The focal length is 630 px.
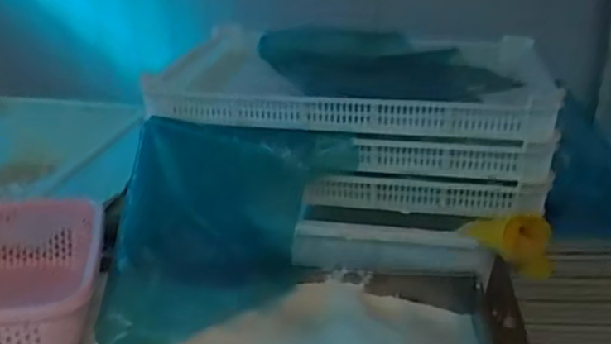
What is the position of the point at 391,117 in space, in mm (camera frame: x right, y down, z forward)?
(113, -71, 833)

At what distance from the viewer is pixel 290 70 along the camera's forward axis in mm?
1146

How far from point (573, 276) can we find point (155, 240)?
89.0cm

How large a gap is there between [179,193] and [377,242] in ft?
0.91

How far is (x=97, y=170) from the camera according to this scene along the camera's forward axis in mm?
1172

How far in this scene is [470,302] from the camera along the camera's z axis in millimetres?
875

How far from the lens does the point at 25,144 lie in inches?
58.15

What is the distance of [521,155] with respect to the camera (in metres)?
0.82

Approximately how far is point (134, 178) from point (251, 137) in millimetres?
166

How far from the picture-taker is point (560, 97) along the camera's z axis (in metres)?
0.79

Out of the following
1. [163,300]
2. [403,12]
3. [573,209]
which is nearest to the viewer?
[163,300]

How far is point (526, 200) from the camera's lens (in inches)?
33.45

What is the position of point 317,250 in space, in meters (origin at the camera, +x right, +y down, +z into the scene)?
(0.017, 0.110, 0.884)

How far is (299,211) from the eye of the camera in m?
0.90

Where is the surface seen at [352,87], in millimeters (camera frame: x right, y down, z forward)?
(84, -152, 1131)

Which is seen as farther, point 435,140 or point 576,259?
point 576,259

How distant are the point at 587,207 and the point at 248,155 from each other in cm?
89.8

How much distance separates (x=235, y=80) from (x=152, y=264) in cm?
41.8

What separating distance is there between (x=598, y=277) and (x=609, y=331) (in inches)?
5.56

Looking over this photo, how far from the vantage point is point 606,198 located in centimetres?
142.0

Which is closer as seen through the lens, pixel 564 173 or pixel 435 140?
pixel 435 140

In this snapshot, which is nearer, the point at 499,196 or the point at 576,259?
the point at 499,196

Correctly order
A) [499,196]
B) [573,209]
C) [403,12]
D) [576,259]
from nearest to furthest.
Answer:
[499,196] → [403,12] → [576,259] → [573,209]
